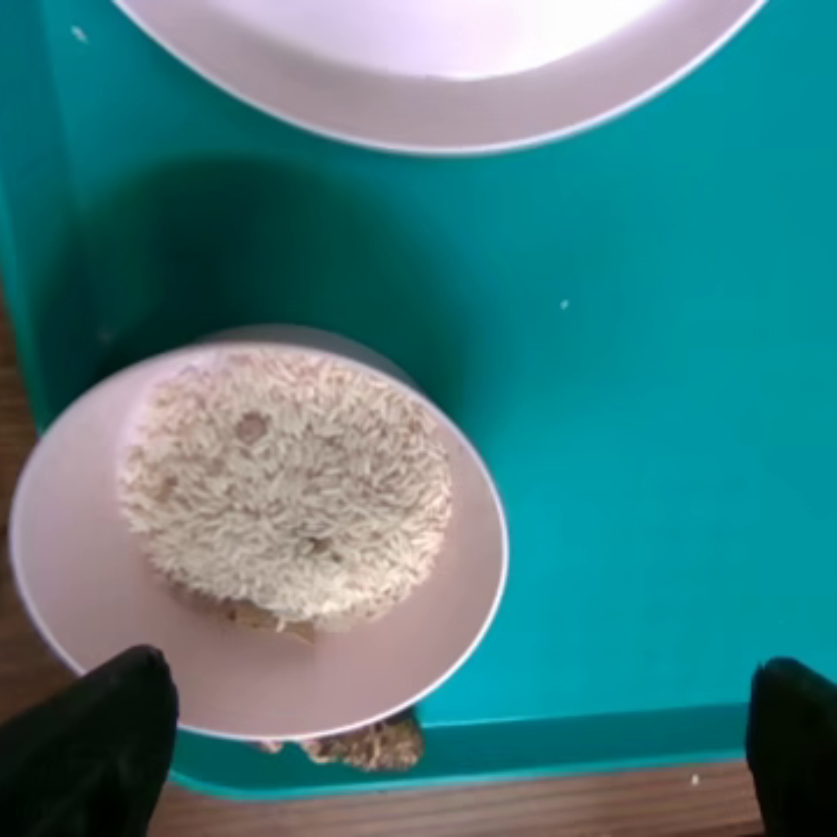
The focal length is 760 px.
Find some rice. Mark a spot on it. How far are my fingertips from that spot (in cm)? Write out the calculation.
Where the fingertips would meet: pixel (457, 687), depth ≈ 9.5 cm
Rice: pixel (284, 487), depth ≈ 21.1 cm
Ahead = object depth − fingertip depth = 21.1 − 9.5 = 11.6 cm
Right of the fingertips ≈ -4.9 cm
Down from the fingertips ≈ -1.5 cm
Straight-line distance = √(ahead² + right² + down²) = √(11.6² + (-4.9)² + (-1.5)²) = 12.7 cm
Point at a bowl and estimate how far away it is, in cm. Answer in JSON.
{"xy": [273, 687], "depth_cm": 21.9}
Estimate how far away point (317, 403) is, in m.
0.208
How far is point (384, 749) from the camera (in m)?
0.252
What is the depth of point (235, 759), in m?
0.269
